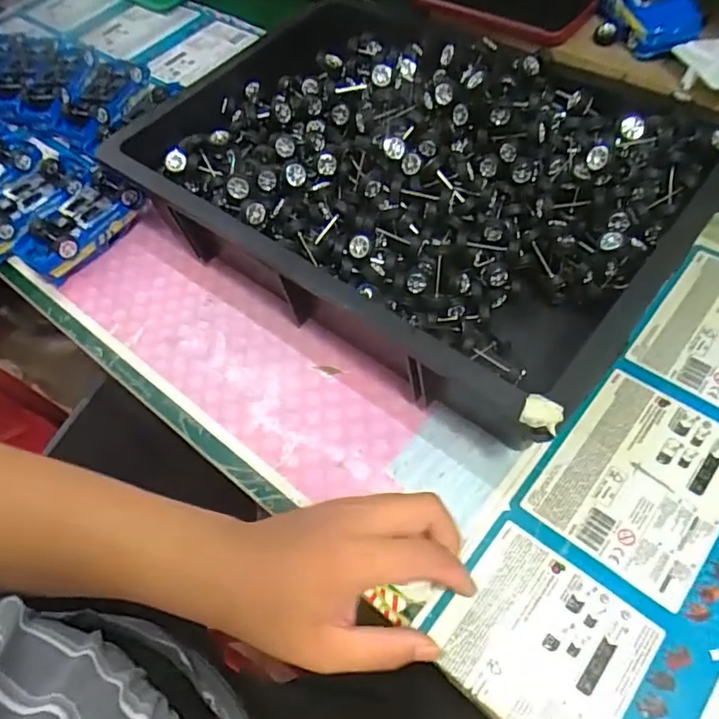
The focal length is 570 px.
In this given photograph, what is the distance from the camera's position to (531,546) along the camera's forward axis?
36.4 centimetres

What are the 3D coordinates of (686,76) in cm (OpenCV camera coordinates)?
(27.4, -23.7, 46.0)

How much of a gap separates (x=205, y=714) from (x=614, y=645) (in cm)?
24.9

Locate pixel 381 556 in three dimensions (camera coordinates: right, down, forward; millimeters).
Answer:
(12, 103, 299)

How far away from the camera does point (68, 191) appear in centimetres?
58.2

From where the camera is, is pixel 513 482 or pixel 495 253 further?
pixel 495 253

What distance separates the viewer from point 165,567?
0.316 metres

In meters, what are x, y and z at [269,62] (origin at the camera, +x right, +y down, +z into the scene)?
(-0.087, -0.291, 0.564)

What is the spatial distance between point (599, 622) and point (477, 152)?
1.188 feet

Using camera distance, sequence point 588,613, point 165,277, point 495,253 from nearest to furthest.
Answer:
point 588,613
point 495,253
point 165,277

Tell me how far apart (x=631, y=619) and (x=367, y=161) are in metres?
0.385

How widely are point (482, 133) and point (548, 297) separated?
0.144m

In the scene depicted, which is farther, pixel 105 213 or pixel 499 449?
pixel 105 213

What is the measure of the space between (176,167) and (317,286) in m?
0.202

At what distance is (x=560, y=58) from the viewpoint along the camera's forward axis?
0.516 metres

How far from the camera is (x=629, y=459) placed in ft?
1.279

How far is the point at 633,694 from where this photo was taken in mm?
313

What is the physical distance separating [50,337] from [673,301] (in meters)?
1.332

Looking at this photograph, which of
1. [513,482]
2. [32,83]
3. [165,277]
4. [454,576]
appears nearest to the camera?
[454,576]

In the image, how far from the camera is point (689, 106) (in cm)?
45.0

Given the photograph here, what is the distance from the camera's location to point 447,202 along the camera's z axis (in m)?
0.454

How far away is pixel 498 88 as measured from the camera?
0.454 m

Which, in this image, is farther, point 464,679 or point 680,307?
point 680,307
